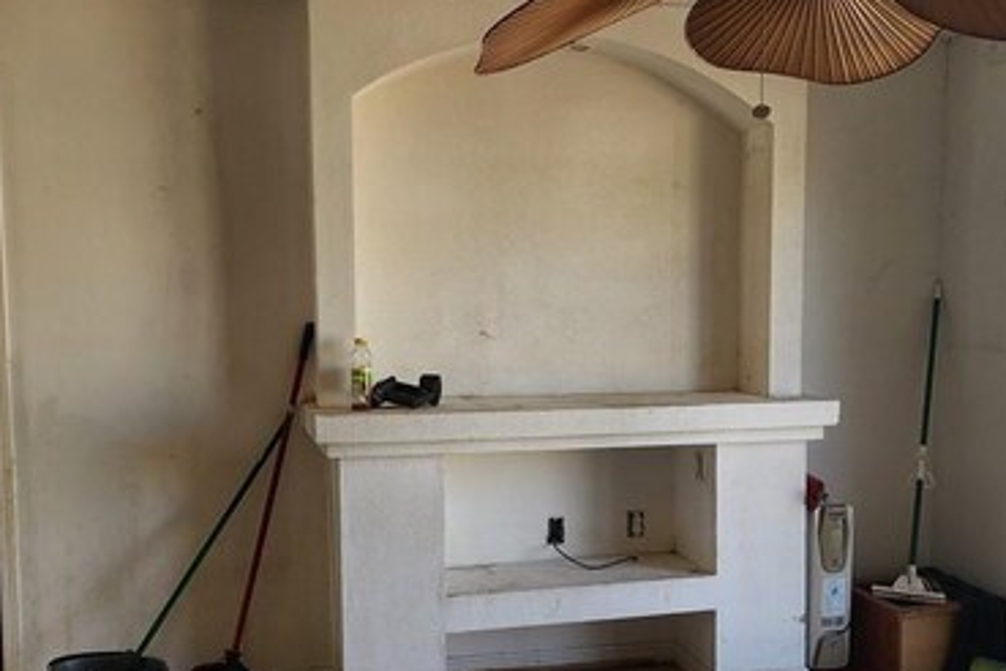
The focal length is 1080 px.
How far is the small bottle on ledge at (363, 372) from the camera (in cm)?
362.9
